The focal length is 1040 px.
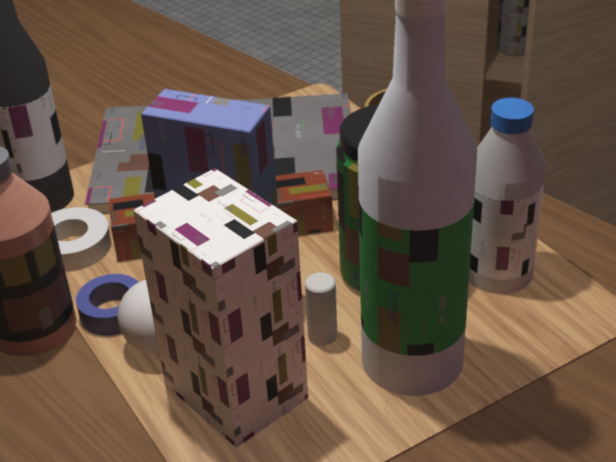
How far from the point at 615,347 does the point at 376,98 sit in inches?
12.27

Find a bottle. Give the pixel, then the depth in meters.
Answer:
(507, 201), 0.775 meters

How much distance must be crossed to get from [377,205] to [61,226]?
0.36m

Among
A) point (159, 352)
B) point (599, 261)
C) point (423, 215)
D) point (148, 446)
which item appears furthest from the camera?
point (599, 261)

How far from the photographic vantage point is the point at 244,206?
2.182 feet

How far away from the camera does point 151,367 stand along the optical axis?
2.565ft

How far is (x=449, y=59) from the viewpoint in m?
1.97

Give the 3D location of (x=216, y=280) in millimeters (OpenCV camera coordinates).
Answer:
(-55, 30, 624)

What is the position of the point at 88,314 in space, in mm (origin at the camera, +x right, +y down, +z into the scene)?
(-170, 65, 804)

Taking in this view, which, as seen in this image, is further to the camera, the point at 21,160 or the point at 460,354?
the point at 21,160

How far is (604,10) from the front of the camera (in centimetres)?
170.9

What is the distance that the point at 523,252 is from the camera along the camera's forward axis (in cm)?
80.8

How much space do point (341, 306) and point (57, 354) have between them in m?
0.22

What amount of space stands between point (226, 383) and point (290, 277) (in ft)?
0.27

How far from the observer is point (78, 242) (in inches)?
34.53

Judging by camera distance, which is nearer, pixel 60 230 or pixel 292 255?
pixel 292 255

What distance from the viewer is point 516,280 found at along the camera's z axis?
0.82 metres

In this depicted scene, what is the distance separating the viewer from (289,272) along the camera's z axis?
670 mm
